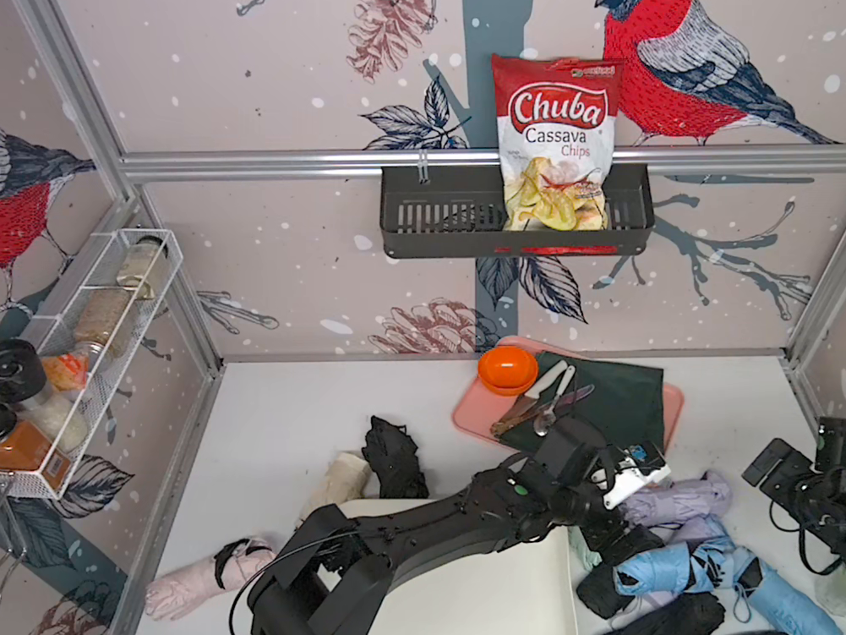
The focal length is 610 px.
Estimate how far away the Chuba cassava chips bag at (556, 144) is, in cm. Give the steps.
Opposite edges: (556, 57), (556, 232)
Physical size ≈ 23.2 cm
Size in the image = 232 - 57 = 175 px
Distance from the camera = focal length × physical size / size in the image = 610 × 23.2 / 175 = 80.9 cm
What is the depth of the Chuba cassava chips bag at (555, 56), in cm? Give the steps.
Opposite edges: (491, 53), (619, 58)
Physical size ≈ 17.5 cm
Size in the image = √((619 - 491)² + (58 - 53)²) = 128 px
Distance from the camera = focal length × physical size / size in the image = 610 × 17.5 / 128 = 83.4 cm
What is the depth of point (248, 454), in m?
1.07
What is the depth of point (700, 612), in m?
0.84
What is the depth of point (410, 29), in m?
0.84
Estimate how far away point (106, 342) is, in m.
0.76
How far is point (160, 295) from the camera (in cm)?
89.2
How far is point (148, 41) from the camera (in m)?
0.83
